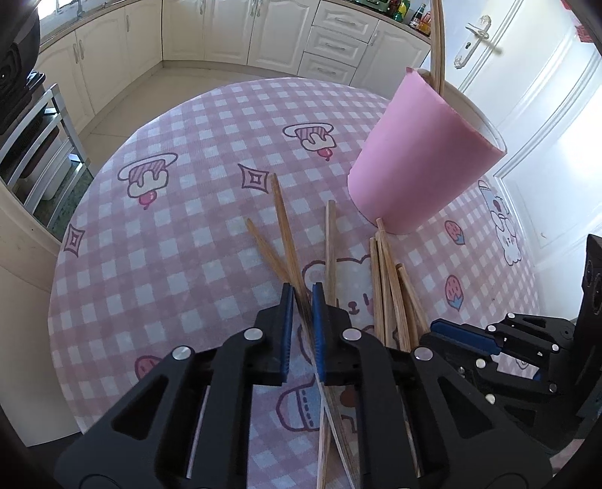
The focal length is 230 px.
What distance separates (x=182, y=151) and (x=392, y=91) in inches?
71.72

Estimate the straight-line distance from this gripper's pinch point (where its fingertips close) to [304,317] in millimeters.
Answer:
16

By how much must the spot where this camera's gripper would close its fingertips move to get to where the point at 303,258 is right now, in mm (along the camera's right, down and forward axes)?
(1, -18, 21)

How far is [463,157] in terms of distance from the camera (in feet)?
0.328

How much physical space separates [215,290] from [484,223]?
302 millimetres

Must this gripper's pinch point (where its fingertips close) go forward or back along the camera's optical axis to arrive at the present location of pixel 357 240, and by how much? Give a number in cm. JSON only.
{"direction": "forward", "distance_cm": 3.7}

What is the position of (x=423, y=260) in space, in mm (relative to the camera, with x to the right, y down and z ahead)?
(101, 24, 176)

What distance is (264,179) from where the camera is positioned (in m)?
0.173

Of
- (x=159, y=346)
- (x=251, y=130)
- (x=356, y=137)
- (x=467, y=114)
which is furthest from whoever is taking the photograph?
(x=356, y=137)

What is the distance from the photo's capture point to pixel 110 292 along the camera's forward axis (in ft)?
0.348

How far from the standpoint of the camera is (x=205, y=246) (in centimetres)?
13.8

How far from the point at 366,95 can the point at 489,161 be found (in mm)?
245

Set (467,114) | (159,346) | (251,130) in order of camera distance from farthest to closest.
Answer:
(251,130) → (467,114) → (159,346)

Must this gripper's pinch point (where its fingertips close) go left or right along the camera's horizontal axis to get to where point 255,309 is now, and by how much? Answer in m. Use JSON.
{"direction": "left", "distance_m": 0.027}

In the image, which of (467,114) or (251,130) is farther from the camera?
(251,130)

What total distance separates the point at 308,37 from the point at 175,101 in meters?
1.007

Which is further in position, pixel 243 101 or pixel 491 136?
pixel 243 101

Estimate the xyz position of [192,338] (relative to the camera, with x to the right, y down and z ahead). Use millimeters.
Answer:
(-62, 61, 111)

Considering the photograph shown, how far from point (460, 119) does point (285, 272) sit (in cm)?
13.3

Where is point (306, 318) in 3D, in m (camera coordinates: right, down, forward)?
(0.002, 0.051, 0.130)

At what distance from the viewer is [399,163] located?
13.2cm

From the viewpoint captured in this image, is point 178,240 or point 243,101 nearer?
point 178,240

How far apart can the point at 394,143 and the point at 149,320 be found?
182 mm

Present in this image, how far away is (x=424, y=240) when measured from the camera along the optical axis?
0.186 m

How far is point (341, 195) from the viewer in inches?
7.25

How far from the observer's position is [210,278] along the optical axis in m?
0.130

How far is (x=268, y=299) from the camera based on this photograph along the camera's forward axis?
0.134 meters
